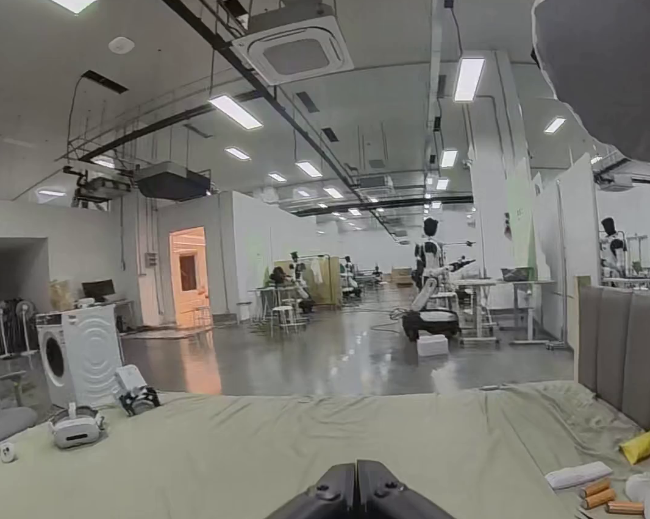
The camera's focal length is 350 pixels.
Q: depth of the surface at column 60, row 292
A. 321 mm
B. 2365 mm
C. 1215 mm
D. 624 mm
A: B.
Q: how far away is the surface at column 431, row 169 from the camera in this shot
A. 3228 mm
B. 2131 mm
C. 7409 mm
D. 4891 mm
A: C.
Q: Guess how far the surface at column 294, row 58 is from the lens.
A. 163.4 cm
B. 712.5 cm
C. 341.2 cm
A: C.
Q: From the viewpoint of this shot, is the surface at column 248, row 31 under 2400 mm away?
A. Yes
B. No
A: B.
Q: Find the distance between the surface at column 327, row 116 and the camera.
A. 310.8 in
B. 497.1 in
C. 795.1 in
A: A.
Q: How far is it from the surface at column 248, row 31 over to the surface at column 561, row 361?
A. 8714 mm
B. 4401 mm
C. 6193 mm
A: B.
